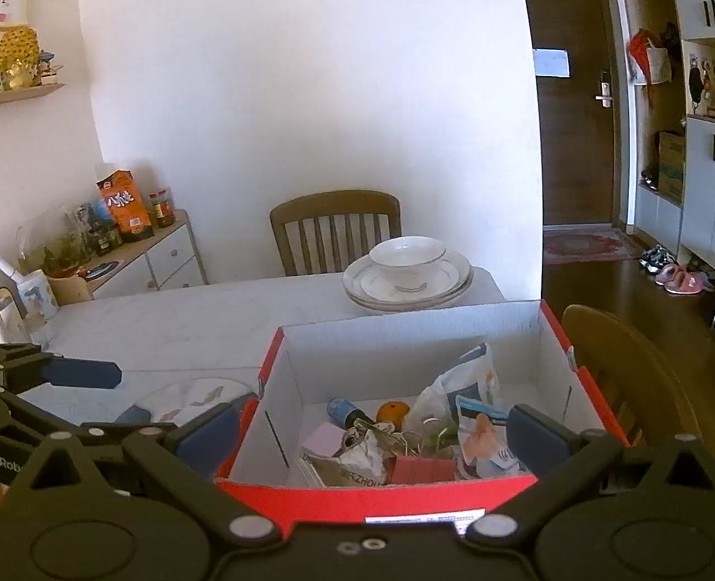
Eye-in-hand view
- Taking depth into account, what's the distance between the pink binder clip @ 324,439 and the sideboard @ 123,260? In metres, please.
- approximately 1.048 metres
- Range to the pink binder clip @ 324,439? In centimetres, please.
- approximately 39.8 centimetres
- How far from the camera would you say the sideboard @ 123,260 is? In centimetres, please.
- approximately 114.2 centimetres
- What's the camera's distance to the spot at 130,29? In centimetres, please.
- approximately 115.7 centimetres
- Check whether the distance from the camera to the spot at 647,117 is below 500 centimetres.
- yep
